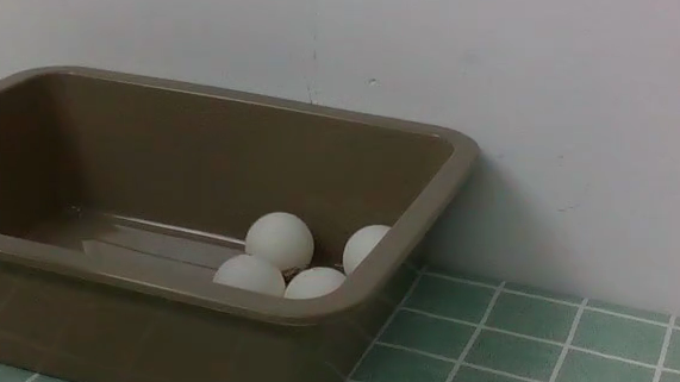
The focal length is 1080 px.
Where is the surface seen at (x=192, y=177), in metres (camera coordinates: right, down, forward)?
(-0.091, -0.008, 0.668)

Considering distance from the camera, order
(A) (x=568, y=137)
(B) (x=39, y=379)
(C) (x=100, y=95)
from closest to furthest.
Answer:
(B) (x=39, y=379)
(A) (x=568, y=137)
(C) (x=100, y=95)

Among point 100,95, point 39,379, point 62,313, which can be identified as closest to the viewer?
point 62,313

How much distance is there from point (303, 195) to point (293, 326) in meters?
0.21

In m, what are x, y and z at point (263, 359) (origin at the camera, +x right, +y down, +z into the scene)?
(-0.033, 0.072, 0.459)

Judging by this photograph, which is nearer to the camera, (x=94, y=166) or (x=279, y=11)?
(x=279, y=11)

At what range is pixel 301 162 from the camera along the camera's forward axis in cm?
63.7

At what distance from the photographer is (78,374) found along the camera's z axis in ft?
1.71

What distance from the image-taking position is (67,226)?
68.4cm

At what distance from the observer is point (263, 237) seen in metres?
0.61

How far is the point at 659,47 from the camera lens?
1.816ft

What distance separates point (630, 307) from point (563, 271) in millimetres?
42

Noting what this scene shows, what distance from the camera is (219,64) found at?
658 millimetres

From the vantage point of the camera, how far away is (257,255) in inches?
23.78

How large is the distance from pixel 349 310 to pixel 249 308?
0.132 ft

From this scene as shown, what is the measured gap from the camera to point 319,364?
1.556 ft

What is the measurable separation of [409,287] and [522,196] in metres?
0.08

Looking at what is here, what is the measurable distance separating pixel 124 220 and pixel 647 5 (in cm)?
34.4

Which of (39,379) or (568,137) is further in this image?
(568,137)

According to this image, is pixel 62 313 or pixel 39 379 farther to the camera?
pixel 39 379

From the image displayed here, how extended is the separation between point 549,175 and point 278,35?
0.18m

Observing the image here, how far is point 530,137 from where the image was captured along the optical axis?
0.60 m

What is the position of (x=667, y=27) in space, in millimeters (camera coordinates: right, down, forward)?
(164, -82, 548)
